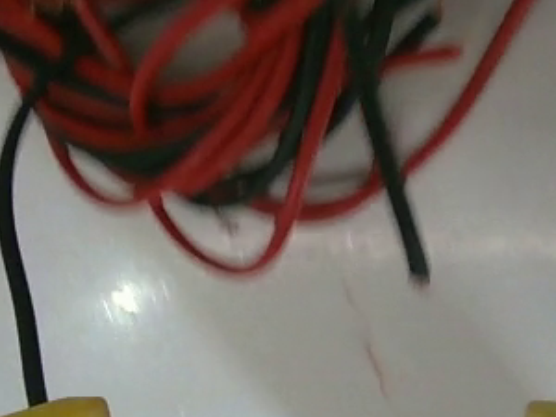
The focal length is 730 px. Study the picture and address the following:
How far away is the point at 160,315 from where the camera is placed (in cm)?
18.5

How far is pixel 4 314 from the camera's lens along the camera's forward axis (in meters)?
0.206

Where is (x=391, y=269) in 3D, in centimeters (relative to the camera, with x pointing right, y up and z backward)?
(2.5, -1.3, -15.6)

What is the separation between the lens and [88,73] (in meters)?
0.145

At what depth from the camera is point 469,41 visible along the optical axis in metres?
0.131

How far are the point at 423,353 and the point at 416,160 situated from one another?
0.046m

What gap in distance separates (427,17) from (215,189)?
2.07 inches

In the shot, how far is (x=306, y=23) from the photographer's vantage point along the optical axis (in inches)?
4.64

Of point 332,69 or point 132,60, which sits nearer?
point 332,69

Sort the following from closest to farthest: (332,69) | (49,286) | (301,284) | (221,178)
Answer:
(332,69)
(221,178)
(301,284)
(49,286)

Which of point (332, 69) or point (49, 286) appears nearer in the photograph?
point (332, 69)

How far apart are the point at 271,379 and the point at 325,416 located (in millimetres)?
16

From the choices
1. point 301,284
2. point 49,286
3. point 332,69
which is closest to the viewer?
point 332,69

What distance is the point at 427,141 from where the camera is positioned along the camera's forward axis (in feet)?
0.460

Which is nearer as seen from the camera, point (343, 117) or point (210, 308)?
point (343, 117)

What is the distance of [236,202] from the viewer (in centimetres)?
14.6

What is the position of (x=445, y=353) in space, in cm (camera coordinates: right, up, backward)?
(3.7, -3.2, -16.0)

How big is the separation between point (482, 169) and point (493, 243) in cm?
1.6

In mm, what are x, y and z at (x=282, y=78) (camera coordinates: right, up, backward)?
(1, 22, -121)

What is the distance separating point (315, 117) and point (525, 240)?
0.167ft

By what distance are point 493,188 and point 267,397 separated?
80 mm

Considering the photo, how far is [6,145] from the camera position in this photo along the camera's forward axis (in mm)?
173

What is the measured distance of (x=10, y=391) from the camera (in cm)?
21.9
